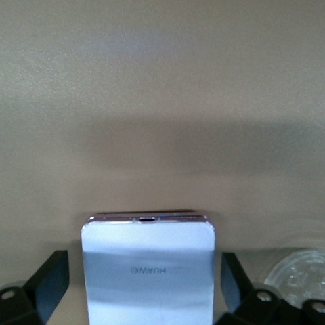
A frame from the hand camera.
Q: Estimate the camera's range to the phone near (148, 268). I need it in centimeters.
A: 14.9 cm, roughly.
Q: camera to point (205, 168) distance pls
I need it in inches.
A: That's 6.1 in.
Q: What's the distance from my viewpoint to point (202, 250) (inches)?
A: It's 5.8 in away.
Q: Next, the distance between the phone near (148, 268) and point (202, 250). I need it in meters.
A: ~0.033 m
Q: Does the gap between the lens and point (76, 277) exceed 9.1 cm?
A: yes
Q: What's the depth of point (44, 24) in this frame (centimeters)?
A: Somewhere near 13.7 cm.
